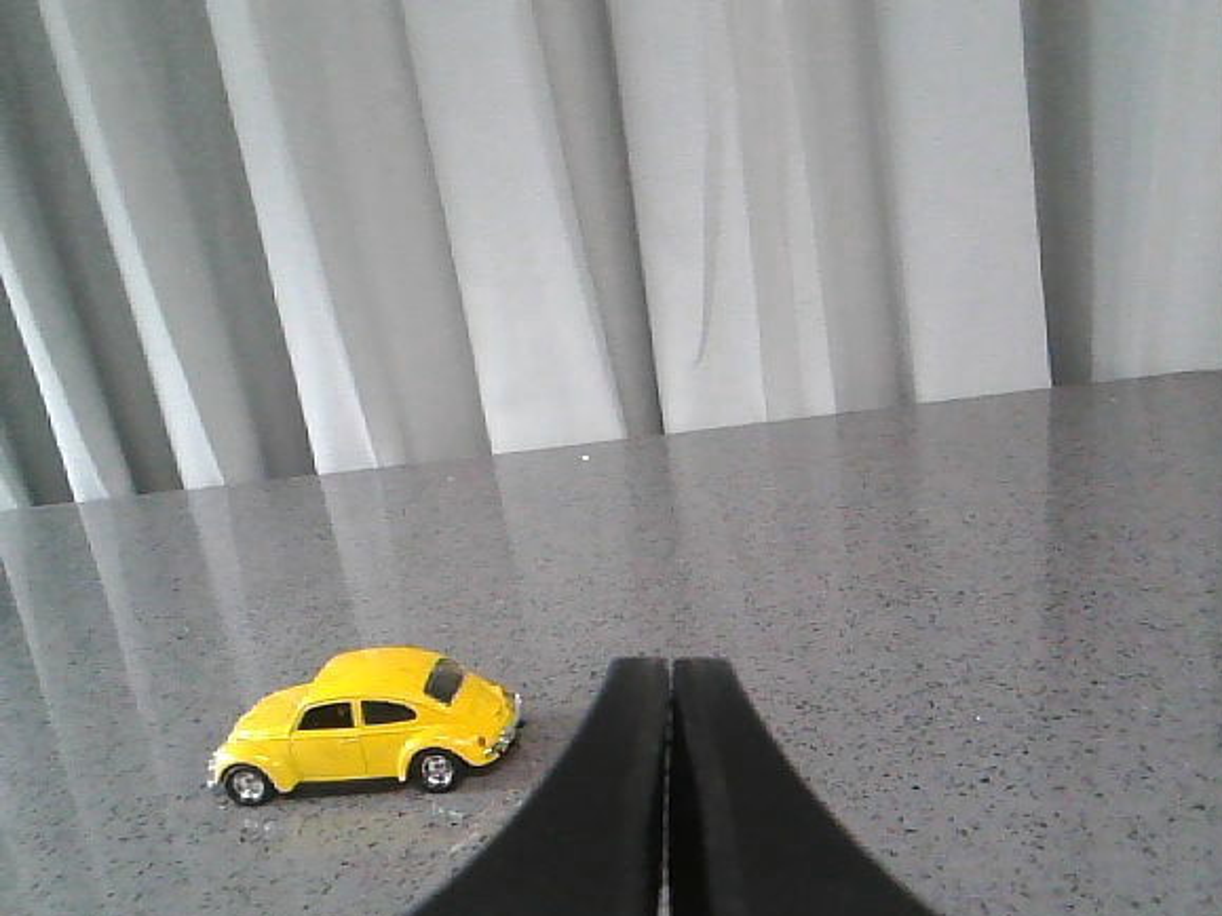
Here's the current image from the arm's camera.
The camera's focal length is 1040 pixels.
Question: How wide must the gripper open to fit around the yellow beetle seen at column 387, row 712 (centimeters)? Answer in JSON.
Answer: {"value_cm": 4.6}

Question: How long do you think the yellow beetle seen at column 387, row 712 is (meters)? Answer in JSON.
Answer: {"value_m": 0.102}

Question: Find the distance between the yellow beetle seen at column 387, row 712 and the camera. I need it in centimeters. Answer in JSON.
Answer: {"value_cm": 36.5}

